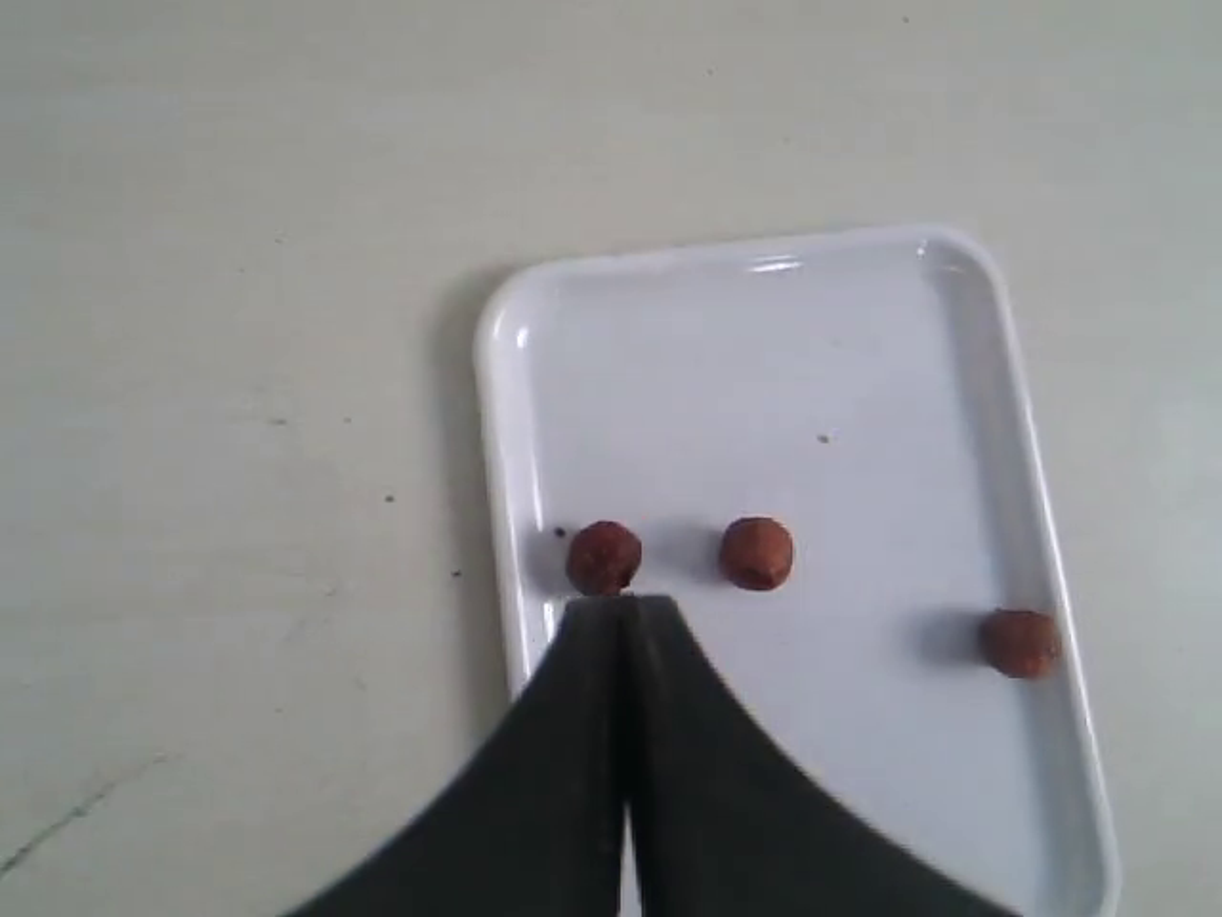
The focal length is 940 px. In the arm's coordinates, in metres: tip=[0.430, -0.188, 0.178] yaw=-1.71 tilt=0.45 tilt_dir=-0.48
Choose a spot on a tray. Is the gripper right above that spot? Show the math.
Tray: pixel (825, 383)
Going straight down, the gripper lands at: (518, 545)
Error right in the picture: about 0.110 m
Error up in the picture: about 0.058 m
Picture right, in the arm's axes = (cos(yaw), sin(yaw)) = (cos(-1.71), sin(-1.71)) = (-0.139, -0.990)
Picture up, in the arm's axes = (-sin(yaw), cos(yaw)) = (0.990, -0.139)
Move = error right * picture right + error up * picture up = 0.110 * (-0.139, -0.990) + 0.058 * (0.990, -0.139) = (0.042, -0.117) m
Goal = tip + move = (0.430, -0.188) + (0.042, -0.117) = (0.472, -0.305) m
Length of the move = sqrt(0.042^2 + (-0.117)^2) = 0.124 m
Lined up (within 0.02 m)? 0.124 >= 0.02, so no
